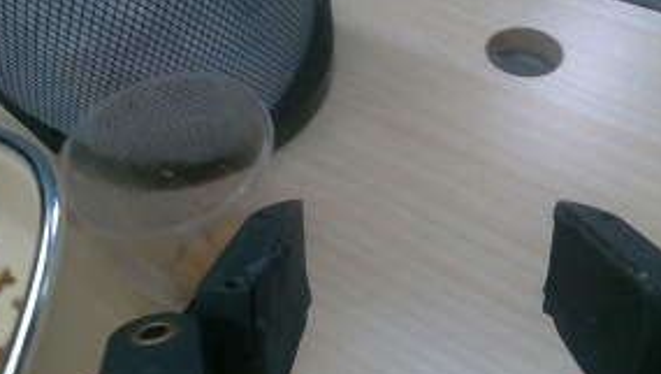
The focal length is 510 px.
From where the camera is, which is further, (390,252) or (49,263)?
(390,252)

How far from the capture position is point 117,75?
0.739ft

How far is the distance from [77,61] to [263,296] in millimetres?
185

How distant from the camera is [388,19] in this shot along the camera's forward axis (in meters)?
0.353

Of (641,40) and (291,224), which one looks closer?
(291,224)

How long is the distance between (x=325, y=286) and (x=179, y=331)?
0.586ft

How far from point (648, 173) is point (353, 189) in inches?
6.27

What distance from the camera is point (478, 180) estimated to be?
26.6 cm

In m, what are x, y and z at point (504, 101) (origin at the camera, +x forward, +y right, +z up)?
(0.297, 0.105, 0.052)

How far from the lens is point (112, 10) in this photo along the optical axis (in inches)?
7.91

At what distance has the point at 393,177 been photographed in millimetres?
274

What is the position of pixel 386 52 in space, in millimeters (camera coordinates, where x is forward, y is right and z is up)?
(334, 37, 89)

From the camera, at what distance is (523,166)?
268mm

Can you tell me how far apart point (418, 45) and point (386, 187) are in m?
0.117

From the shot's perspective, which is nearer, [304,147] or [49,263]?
[49,263]

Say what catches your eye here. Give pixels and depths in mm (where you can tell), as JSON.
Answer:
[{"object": "small clear cup", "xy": [168, 152]}, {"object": "bin", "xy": [124, 3], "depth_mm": 200}]

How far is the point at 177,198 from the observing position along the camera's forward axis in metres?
0.275

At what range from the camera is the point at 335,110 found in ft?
1.012
